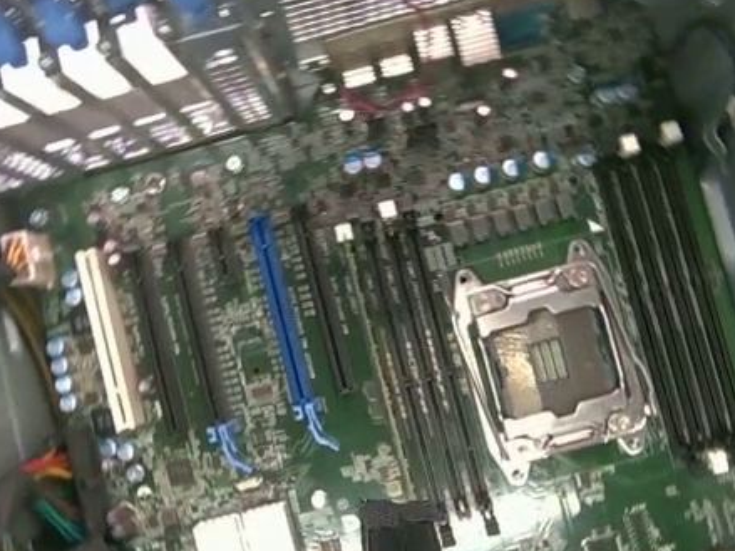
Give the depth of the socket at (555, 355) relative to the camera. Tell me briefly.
Depth: 30.9 cm.
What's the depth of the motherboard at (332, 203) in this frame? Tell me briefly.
I'd estimate 31.9 cm.
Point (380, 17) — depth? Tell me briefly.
Looks like 28.4 cm.
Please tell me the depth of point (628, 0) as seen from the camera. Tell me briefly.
Roughly 32.1 cm from the viewpoint.
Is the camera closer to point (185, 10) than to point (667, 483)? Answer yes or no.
yes
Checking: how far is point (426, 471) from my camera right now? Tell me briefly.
The camera is 30.5 cm from point (426, 471).
